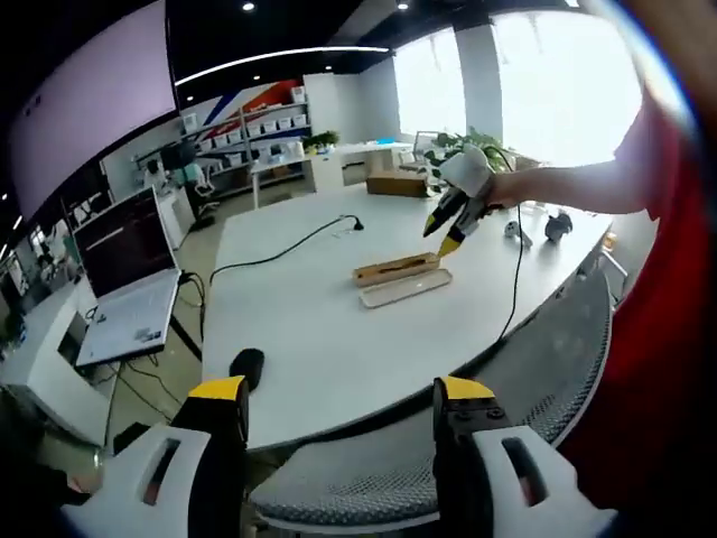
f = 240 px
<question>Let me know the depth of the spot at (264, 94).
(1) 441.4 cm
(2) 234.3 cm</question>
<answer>1</answer>
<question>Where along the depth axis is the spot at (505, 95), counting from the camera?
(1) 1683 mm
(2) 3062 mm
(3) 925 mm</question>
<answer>1</answer>
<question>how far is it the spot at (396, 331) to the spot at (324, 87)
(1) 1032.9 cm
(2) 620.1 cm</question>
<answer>2</answer>
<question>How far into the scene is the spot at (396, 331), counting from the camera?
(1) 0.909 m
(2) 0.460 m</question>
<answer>2</answer>
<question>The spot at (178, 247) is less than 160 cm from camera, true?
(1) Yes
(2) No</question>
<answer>2</answer>
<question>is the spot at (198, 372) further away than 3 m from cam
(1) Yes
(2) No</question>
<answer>2</answer>
